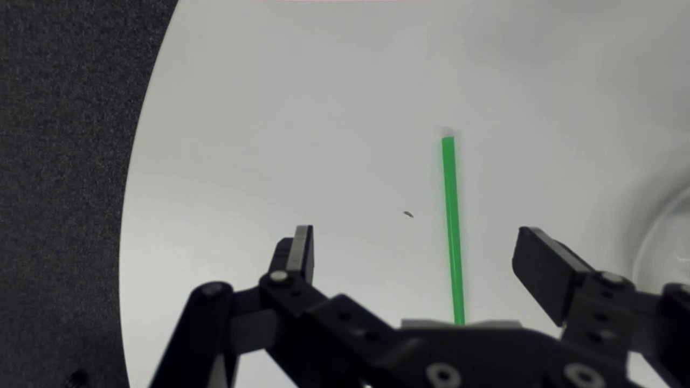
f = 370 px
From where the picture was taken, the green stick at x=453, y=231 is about 10.2 in away.
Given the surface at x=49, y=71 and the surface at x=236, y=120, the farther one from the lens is the surface at x=49, y=71.
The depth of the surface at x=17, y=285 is 54.7 in.
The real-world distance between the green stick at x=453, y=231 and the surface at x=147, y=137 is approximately 9.6 in.
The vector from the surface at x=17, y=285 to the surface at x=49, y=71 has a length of 32.6 in.
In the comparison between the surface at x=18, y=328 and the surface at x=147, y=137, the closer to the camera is the surface at x=147, y=137.
